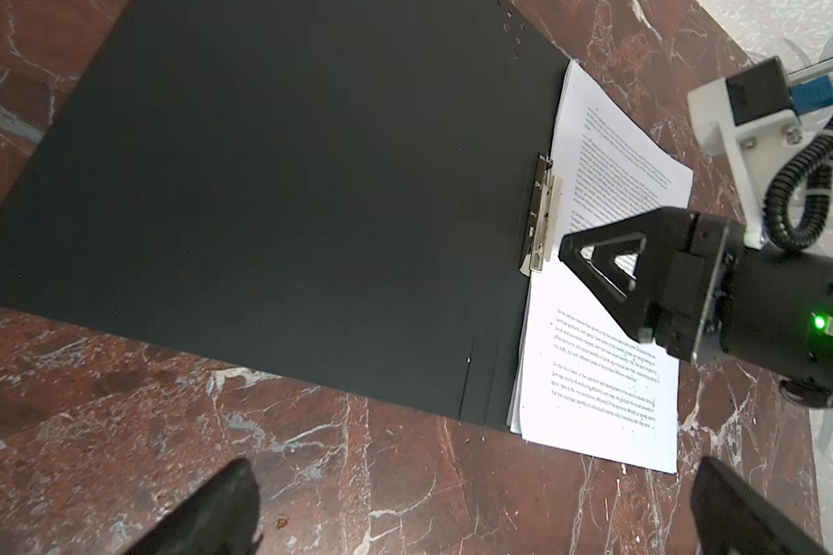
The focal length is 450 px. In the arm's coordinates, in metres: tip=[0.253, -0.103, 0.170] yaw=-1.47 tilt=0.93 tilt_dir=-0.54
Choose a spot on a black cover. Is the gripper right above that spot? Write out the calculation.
Black cover: pixel (265, 205)
Spot straight below the gripper: (259, 409)
Error right in the picture ≈ -0.007 m
Error up in the picture ≈ 0.093 m
Picture right, in the arm's axes = (cos(yaw), sin(yaw)) = (cos(-1.47), sin(-1.47)) = (0.101, -0.995)
Picture up, in the arm's axes = (-sin(yaw), cos(yaw)) = (0.995, 0.101)
Move = error right × picture right + error up × picture up = -0.007 × (0.101, -0.995) + 0.093 × (0.995, 0.101) = (0.092, 0.016) m
Target = tip + move = (0.253, -0.103) + (0.092, 0.016) = (0.345, -0.087) m
Distance to move = √(0.092² + 0.016²) = 0.093 m
Lined up (within 0.02 m)? 0.093 ≥ 0.02, so no
